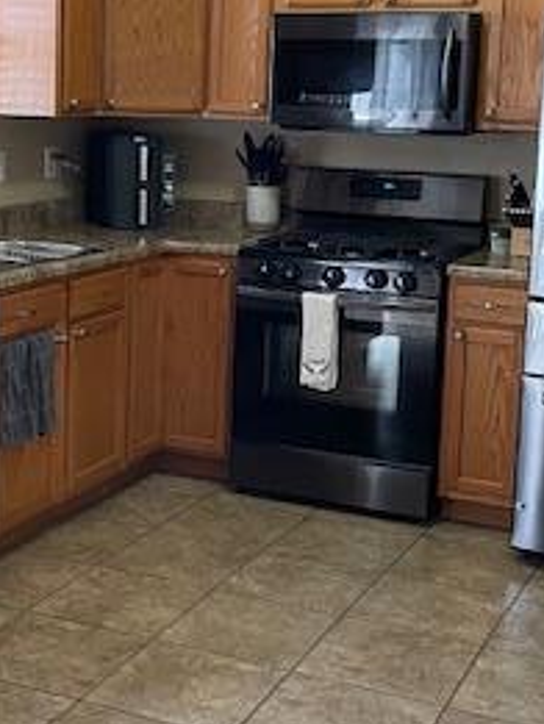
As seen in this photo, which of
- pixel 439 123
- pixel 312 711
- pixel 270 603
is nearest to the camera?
pixel 312 711

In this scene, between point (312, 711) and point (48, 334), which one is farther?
point (48, 334)

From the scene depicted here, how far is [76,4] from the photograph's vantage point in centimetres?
480

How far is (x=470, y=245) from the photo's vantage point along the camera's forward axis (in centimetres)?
500

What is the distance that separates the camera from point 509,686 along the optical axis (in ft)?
11.6

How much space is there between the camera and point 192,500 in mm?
4908

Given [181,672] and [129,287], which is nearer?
[181,672]

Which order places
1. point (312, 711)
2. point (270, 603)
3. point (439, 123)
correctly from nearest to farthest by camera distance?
point (312, 711) < point (270, 603) < point (439, 123)

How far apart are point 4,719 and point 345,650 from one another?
987mm

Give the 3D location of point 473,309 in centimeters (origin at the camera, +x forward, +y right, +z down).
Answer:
(456, 68, -18)

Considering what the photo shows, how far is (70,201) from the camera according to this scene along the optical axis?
5418mm

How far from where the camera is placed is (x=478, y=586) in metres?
4.24

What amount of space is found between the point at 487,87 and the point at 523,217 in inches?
19.2

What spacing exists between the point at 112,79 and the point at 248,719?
272 cm

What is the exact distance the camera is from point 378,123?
15.9 feet

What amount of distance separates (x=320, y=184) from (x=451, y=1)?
931 mm

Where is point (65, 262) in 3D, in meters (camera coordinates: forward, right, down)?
(4.31, -0.68, -0.33)

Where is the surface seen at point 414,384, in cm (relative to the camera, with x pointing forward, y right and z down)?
(463, 49, 7)

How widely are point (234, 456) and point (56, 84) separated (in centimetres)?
152

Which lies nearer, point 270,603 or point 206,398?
point 270,603

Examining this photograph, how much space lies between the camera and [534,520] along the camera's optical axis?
440 cm

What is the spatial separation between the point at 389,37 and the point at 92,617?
91.9 inches

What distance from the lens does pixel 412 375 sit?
15.2 feet
